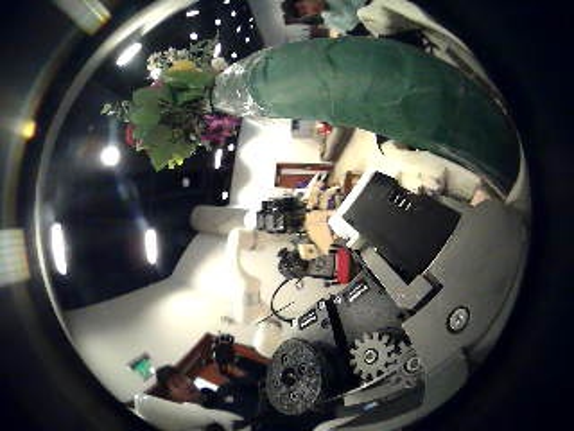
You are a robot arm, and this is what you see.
Question: From the camera, how far is the surface at 214,241?
Answer: Approximately 2.57m.

Question: What's the length of the vector from the surface at 248,293 to the surface at 253,126?
Answer: Approximately 4.94m.

Question: nearer the camera? the surface at 271,151 or the surface at 350,139
Answer: The surface at 350,139.

Question: Please determine how far apart the surface at 350,139 and the surface at 271,151 are.
Answer: Approximately 2.32m.

Question: What's the distance from my viewpoint to the surface at 248,293?
Answer: Approximately 0.37m.

